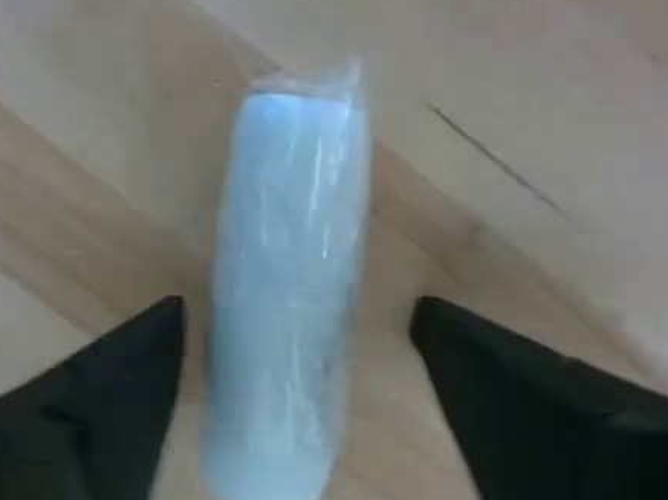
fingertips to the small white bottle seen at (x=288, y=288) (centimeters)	2.5
